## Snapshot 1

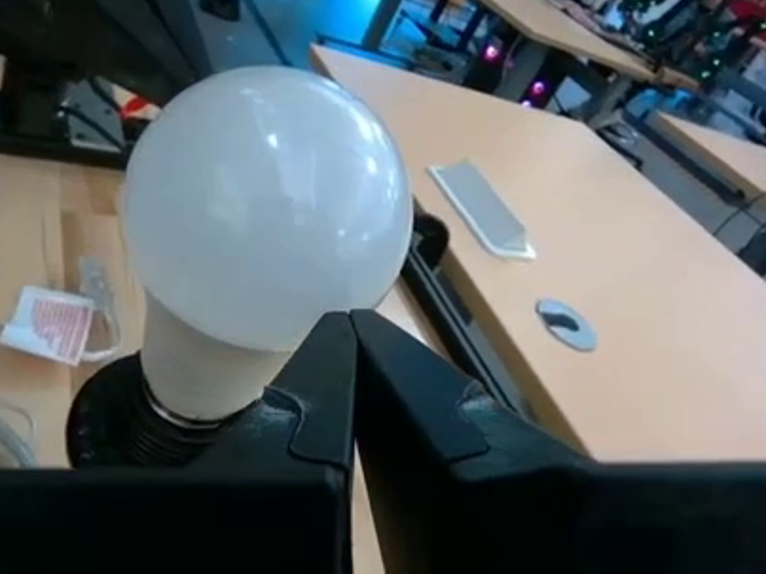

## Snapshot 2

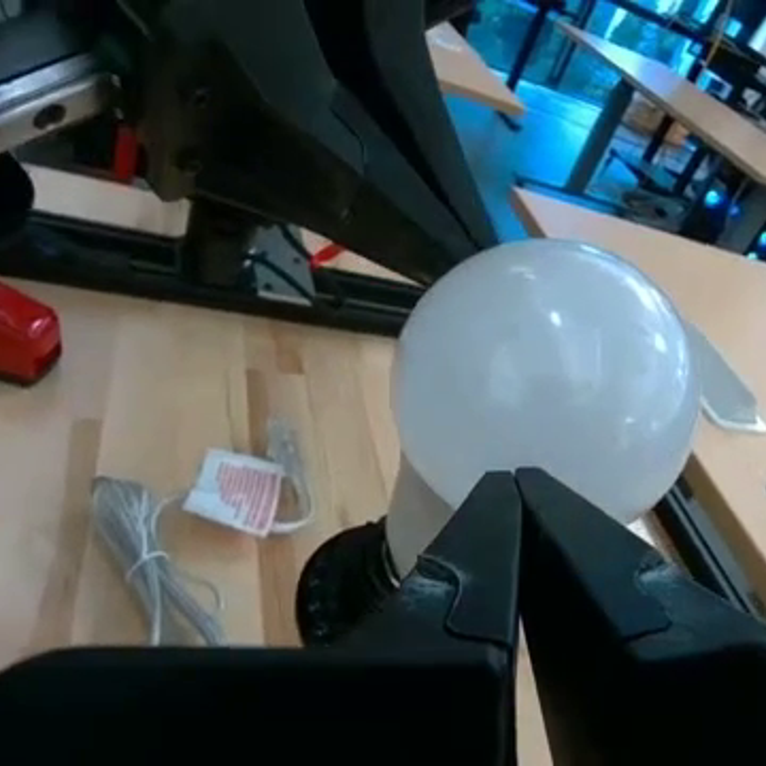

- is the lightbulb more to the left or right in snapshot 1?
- Left
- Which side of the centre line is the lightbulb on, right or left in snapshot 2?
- Right
